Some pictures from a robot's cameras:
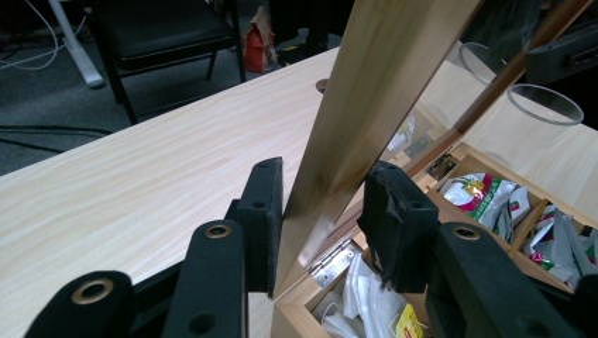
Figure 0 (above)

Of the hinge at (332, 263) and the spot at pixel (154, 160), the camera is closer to the hinge at (332, 263).
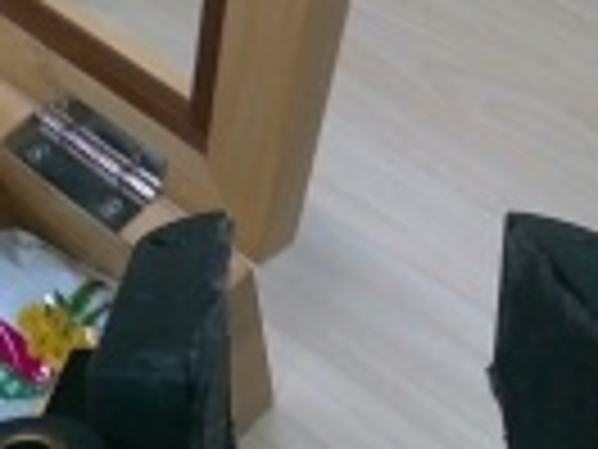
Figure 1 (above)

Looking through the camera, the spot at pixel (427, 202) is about 11.7 inches away.
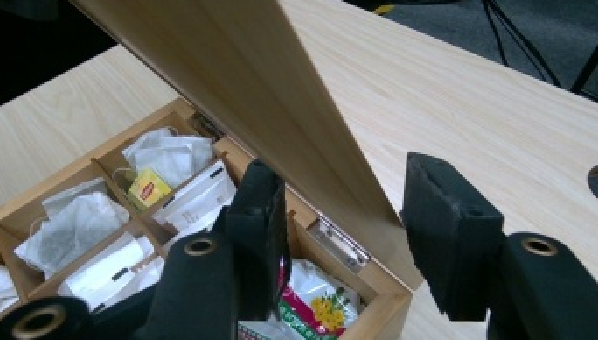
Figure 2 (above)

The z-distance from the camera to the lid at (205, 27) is 1.8 inches.
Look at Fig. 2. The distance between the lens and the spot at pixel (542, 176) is 12.0 inches.
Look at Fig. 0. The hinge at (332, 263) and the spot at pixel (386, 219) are 4.7 inches apart.
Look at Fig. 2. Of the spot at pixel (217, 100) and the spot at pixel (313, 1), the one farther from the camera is the spot at pixel (313, 1).
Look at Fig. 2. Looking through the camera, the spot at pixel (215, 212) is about 10.0 inches away.
